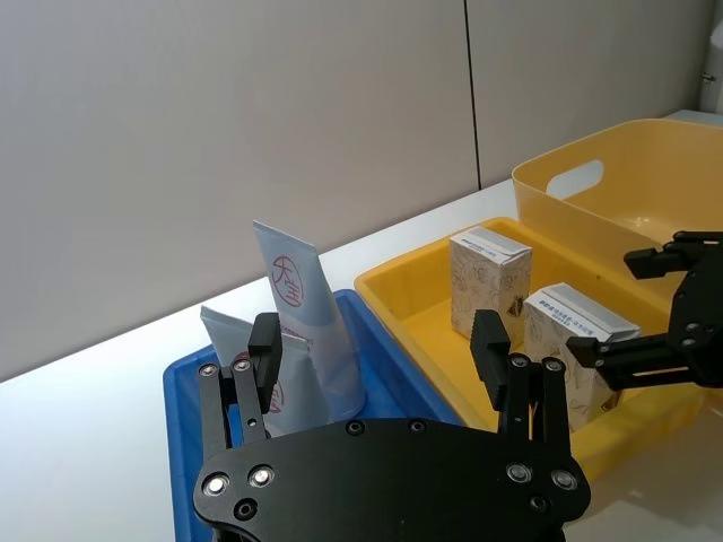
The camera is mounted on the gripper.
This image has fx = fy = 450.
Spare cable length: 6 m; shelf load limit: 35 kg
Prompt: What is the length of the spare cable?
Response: The spare cable is 6 m long.

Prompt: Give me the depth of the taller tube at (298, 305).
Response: 29.1 cm

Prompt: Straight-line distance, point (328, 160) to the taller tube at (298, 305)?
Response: 31.2 cm

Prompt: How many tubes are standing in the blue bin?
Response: There are two tubes in the blue bin.

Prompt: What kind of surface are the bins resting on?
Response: They are resting on a flat white surface next to a pale wall.

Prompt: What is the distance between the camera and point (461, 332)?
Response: 42.5 cm

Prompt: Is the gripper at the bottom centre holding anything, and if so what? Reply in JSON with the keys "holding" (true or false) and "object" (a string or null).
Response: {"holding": false, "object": null}

